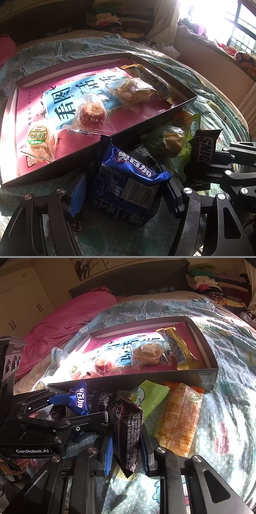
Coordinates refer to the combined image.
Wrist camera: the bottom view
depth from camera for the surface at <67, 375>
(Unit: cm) 23.0cm
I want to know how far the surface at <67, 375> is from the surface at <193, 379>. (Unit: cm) 22.7cm
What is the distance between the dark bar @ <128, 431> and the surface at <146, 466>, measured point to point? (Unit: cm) 3.4cm
